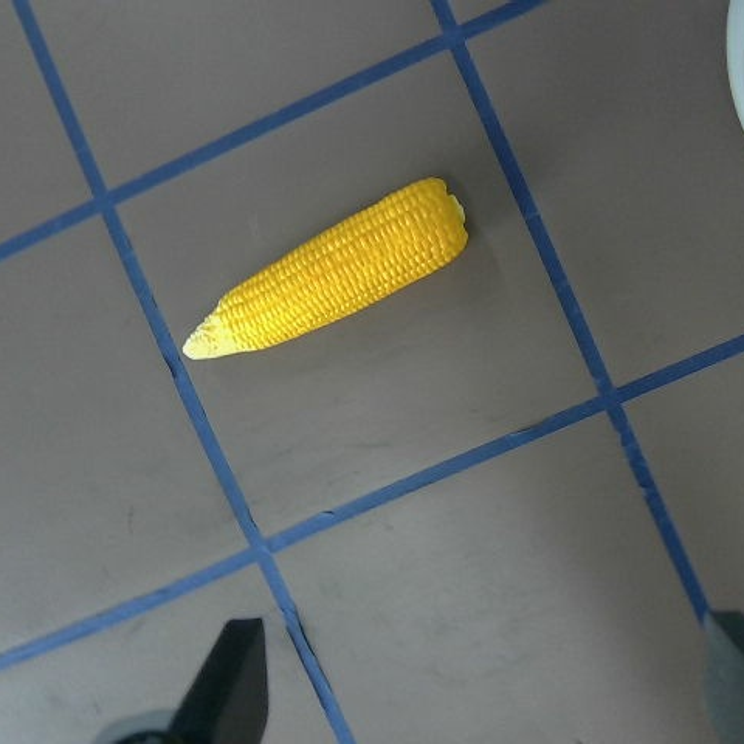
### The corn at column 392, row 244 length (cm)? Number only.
18.4

